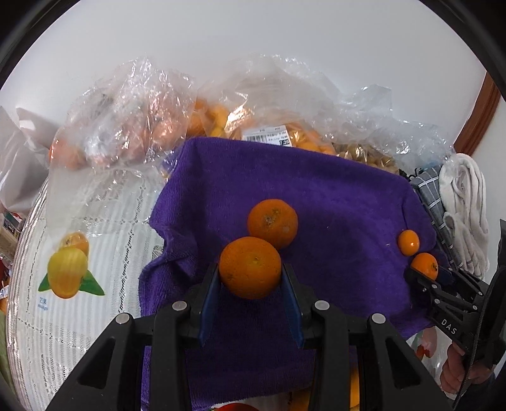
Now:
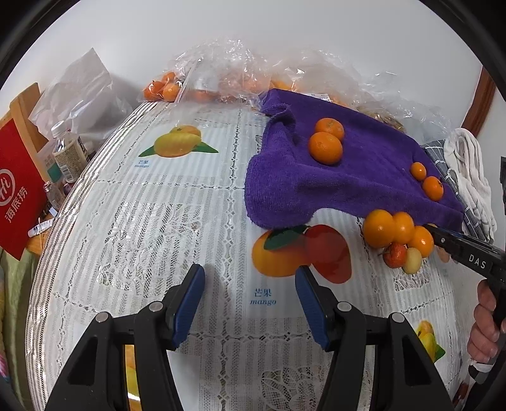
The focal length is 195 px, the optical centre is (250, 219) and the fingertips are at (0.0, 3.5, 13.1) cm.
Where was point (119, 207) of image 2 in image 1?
[42, 360]
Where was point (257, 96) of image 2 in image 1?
[170, 152]
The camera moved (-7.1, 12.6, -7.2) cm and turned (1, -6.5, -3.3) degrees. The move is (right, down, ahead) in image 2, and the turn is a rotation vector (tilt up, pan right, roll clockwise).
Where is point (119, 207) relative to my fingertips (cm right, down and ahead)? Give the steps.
Match in image 1: (42, 360)
Lens distortion: too large to triangulate
Estimated depth ≈ 14.2 cm
Right of the camera ≈ -11.4 cm
Down from the camera ≈ -1.1 cm
Offset = (right, down, depth) - fingertips = (-11.4, -1.1, 14.2) - (0.0, 3.5, 13.1) = (-11.4, -4.6, 1.1) cm
Between the fingers? no
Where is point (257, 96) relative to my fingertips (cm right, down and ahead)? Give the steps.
Match in image 1: (170, 152)
Lens distortion: too large to triangulate
Estimated depth ≈ 25.6 cm
Right of the camera ≈ 1.2 cm
Down from the camera ≈ -18.9 cm
Offset = (right, down, depth) - fingertips = (1.2, -18.9, 25.6) - (0.0, 3.5, 13.1) = (1.2, -22.4, 12.5) cm
Between the fingers? no
